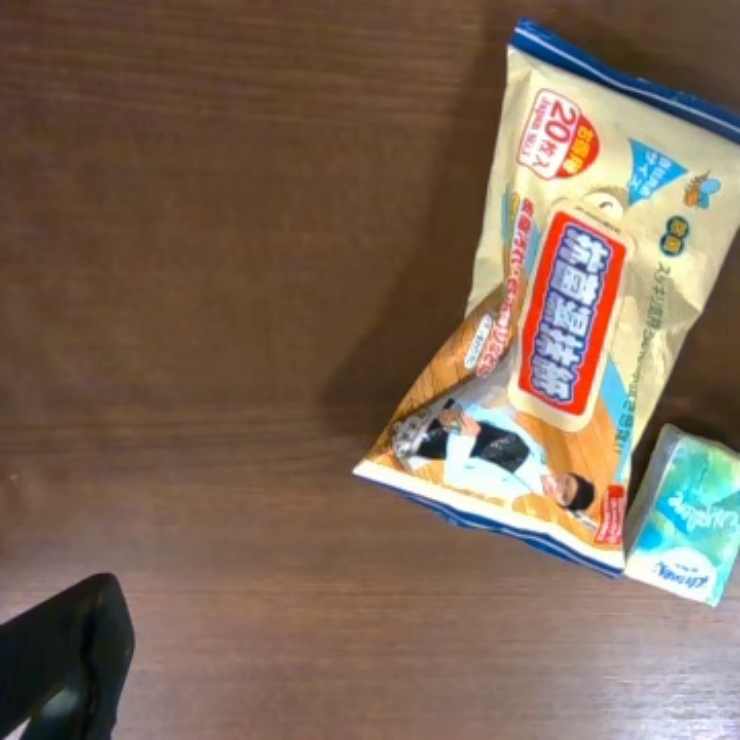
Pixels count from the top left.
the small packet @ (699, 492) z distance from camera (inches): 12.5
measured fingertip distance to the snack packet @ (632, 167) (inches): 10.1
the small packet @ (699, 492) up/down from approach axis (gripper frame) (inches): down by 4.7
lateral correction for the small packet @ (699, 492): right
